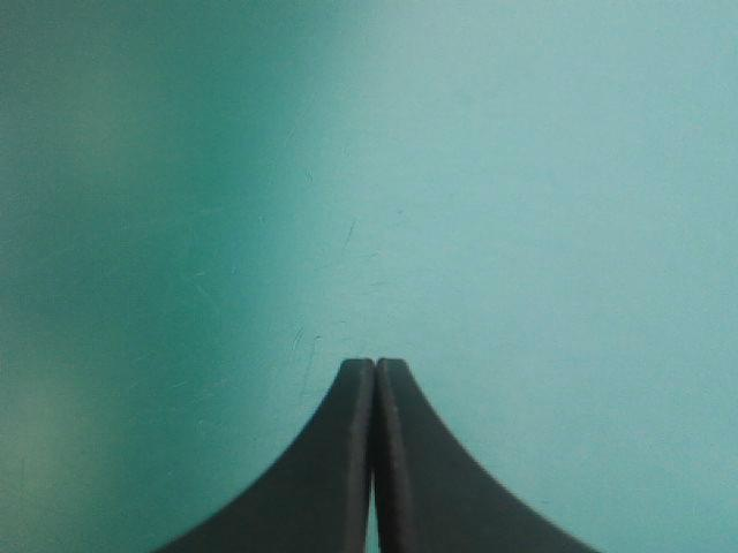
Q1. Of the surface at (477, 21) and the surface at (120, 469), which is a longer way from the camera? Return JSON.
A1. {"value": "surface at (477, 21)"}

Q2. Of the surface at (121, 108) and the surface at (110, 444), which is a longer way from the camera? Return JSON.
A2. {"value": "surface at (121, 108)"}

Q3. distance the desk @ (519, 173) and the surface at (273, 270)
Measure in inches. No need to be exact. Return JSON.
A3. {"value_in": 8}

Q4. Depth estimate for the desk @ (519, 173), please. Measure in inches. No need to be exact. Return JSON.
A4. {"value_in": 16}

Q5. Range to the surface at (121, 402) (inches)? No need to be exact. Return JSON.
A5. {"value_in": 15}

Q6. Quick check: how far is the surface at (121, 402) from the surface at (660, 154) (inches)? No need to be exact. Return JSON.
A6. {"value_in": 16}

